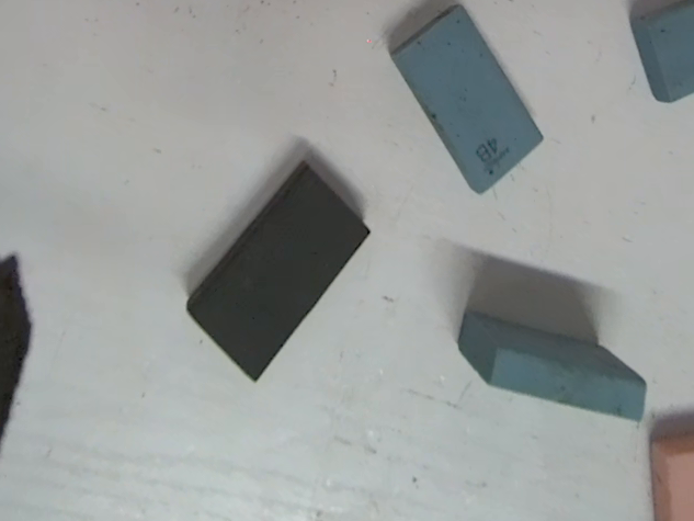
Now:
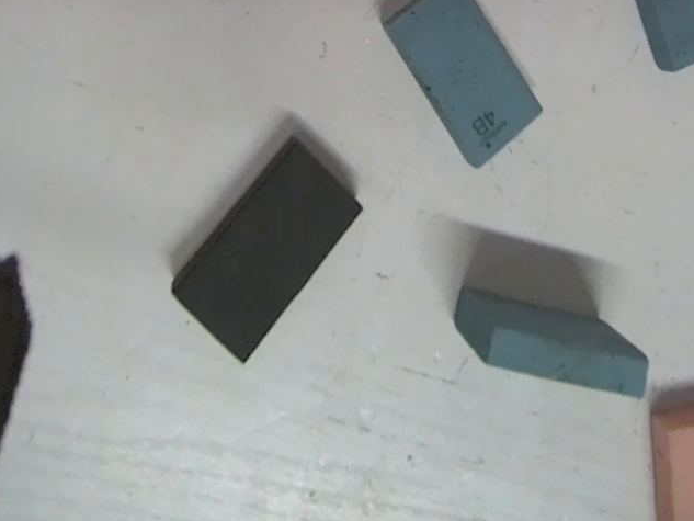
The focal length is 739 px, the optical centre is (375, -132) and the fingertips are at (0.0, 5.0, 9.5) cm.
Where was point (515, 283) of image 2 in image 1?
[517, 308]
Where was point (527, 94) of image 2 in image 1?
[529, 123]
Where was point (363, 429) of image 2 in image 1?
[369, 450]
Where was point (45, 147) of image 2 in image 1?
[68, 167]
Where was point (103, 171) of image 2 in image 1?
[122, 192]
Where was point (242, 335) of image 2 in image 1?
[254, 354]
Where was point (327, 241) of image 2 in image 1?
[335, 264]
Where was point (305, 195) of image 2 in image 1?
[315, 219]
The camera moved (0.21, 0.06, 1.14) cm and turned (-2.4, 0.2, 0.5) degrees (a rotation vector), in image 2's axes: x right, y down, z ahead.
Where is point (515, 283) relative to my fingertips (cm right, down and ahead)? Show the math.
Same point in image 1: (517, 308)
Lens distortion: small, but non-square pixels can throw off triangulation
Depth ≈ 20.9 cm
Right of the camera ≈ 4.0 cm
Down from the camera ≈ 11.0 cm
From the fingertips = (right, down, depth) - fingertips = (4.0, 11.0, 20.9) - (0.0, 5.0, 9.5) = (4.0, 6.0, 11.4) cm
Between the fingers? no
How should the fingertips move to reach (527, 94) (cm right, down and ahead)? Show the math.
Same point in image 1: (529, 123)
Lens distortion: small
Without the rotation = (529, 123) rotated by (2.4, -0.2, -0.5) degrees = (526, 87)
Parallax in y = 87 - 94 = -7 px, too small to triangulate
Depth ≈ 20.7 cm
Right of the camera ≈ 4.3 cm
Down from the camera ≈ 5.9 cm
From the fingertips = (right, down, depth) - fingertips = (4.3, 5.9, 20.7) - (0.0, 5.0, 9.5) = (4.3, 0.9, 11.2) cm
Between the fingers? no
